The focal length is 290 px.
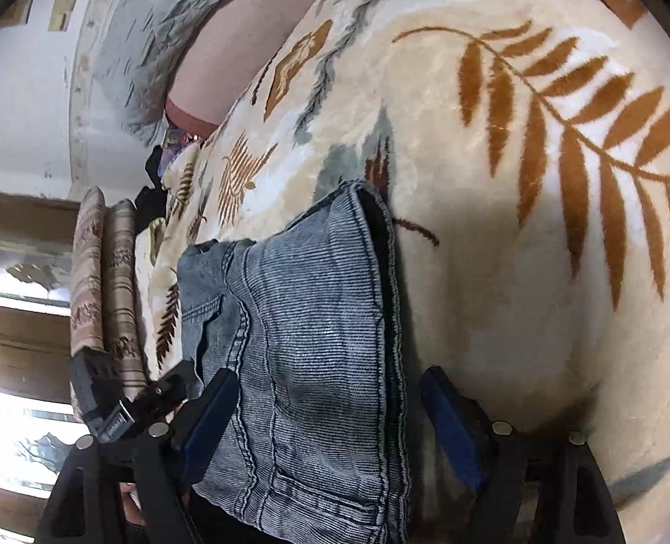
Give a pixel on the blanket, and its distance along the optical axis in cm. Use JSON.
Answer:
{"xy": [530, 199], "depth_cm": 7.5}

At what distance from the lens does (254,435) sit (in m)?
0.14

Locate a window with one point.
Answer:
[7, 268]

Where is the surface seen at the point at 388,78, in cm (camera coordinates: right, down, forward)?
(3.0, -10.6, 12.8)

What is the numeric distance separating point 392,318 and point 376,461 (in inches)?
2.21

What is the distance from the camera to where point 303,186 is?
200 millimetres

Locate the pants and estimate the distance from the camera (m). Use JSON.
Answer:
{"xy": [317, 347], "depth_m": 0.118}

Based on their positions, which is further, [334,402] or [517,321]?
[334,402]

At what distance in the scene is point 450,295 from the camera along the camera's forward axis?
94mm

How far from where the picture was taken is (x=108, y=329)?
0.55 metres

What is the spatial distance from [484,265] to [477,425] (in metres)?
0.05

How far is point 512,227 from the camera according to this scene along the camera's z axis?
0.08 meters

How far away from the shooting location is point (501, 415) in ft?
0.23

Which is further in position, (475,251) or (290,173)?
(290,173)

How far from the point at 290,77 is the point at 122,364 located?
68.8 centimetres

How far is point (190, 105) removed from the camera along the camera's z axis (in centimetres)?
52.3

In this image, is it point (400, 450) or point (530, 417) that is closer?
point (530, 417)

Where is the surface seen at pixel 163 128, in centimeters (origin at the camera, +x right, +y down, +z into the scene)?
(-44.9, -39.5, 59.0)

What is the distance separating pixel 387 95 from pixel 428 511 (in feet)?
0.64

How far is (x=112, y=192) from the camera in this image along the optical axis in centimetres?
106.0
